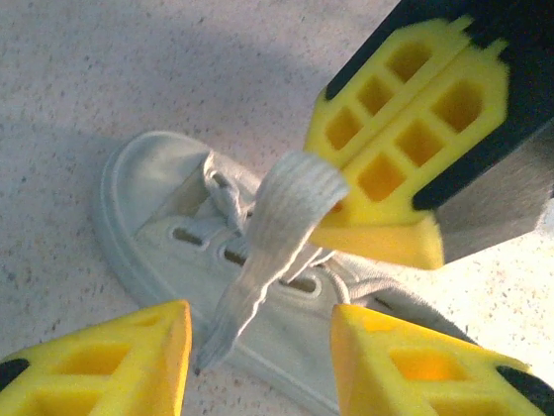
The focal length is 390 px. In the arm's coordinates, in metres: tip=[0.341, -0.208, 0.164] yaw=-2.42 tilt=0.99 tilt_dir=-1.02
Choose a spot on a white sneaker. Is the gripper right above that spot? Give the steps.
White sneaker: at (174, 203)
Where the gripper would land: (197, 362)
Offset right in the image: about -0.023 m
Offset up in the image: about 0.076 m
Image right, in the arm's axes = (cos(yaw), sin(yaw)) = (cos(-2.42), sin(-2.42)) = (-0.751, -0.661)
Image up, in the arm's axes = (-sin(yaw), cos(yaw)) = (0.661, -0.751)
Move = offset right * image right + offset up * image up = -0.023 * (-0.751, -0.661) + 0.076 * (0.661, -0.751) = (0.068, -0.042) m
Target = tip + move = (0.341, -0.208) + (0.068, -0.042) = (0.409, -0.250) m
Distance to move = sqrt(0.068^2 + (-0.042)^2) = 0.080 m
Lined up (within 0.02 m)? 0.080 >= 0.02, so no
